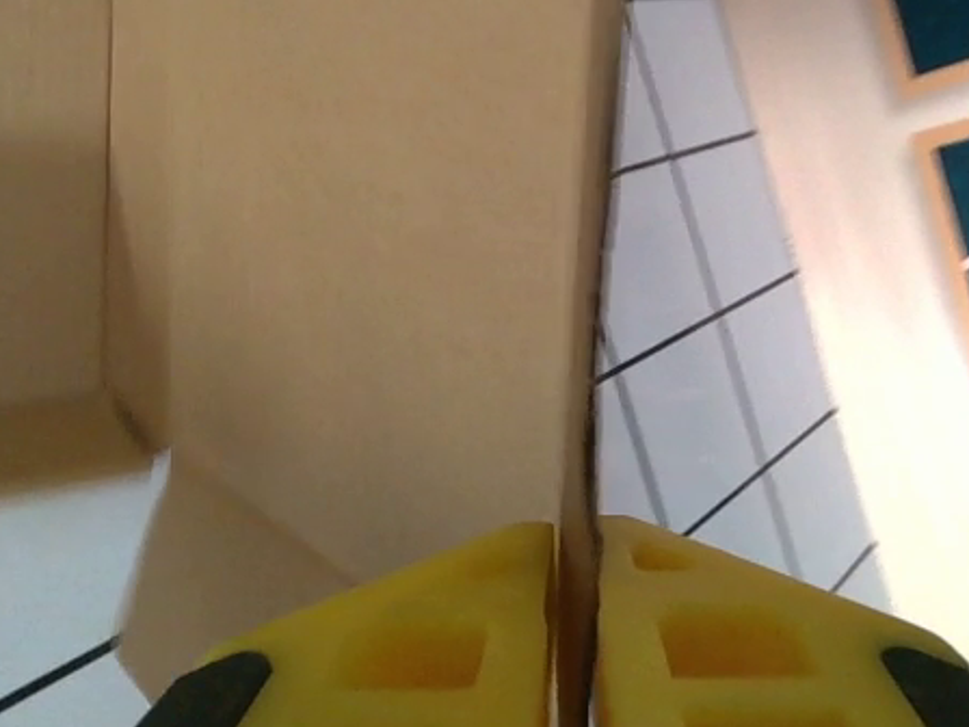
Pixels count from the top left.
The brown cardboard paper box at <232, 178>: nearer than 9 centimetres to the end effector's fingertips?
no

